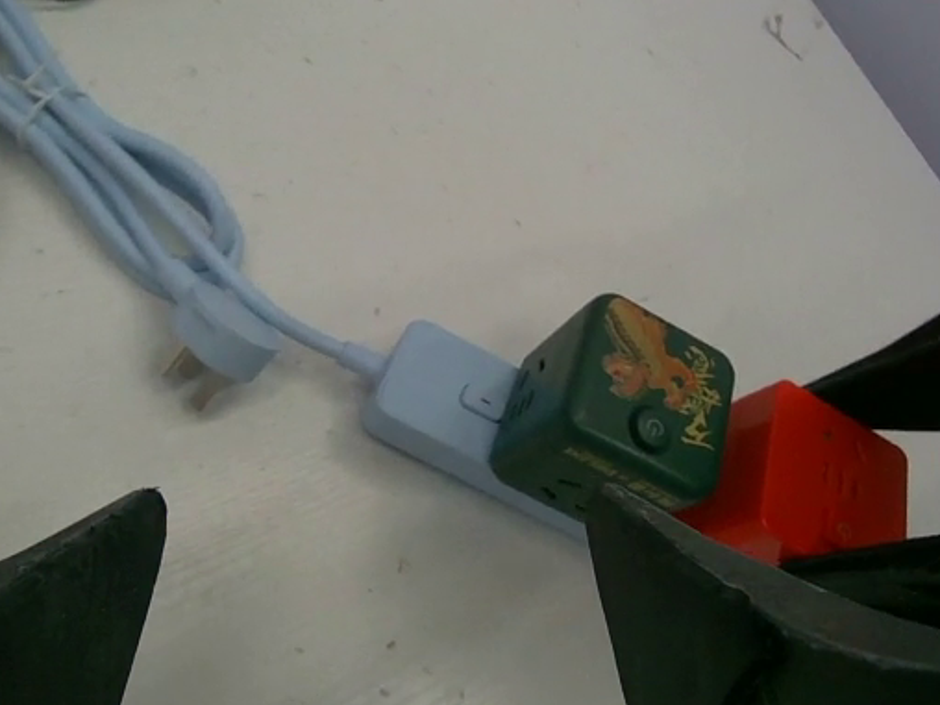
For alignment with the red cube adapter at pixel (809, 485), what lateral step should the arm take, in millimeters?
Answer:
right 132
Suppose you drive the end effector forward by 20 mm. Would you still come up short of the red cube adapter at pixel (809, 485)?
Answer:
Yes
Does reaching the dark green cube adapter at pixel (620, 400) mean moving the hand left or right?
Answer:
right
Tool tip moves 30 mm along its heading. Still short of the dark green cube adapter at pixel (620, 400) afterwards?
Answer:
Yes
